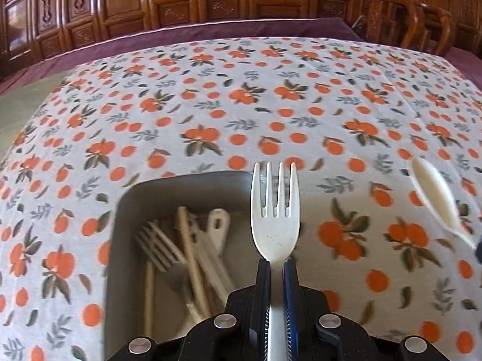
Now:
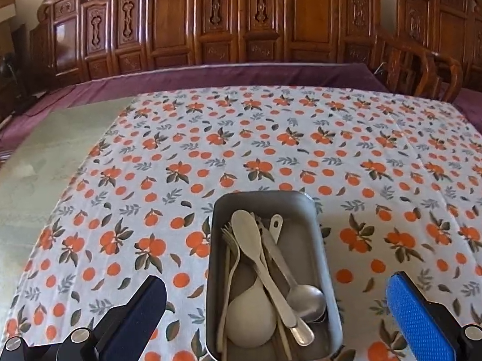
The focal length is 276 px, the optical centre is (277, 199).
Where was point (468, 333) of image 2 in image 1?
on the gripper
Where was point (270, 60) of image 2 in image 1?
[233, 17]
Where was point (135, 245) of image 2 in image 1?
[43, 262]
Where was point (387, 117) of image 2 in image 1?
[373, 68]
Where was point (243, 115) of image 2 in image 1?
[188, 72]
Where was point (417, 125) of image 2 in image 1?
[410, 78]
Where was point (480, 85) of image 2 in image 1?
[468, 44]
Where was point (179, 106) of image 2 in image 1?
[116, 71]
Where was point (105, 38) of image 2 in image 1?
[57, 13]
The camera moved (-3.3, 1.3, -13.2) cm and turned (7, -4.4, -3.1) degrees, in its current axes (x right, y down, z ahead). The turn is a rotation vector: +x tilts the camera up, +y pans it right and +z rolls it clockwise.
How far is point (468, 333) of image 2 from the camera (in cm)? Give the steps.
Match in image 1: it moves with the camera, so can't triangulate
Estimated depth: about 6.4 cm
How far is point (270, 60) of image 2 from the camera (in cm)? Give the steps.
Match in image 1: (233, 17)
Lens distortion: too large to triangulate
Estimated depth: about 123.6 cm
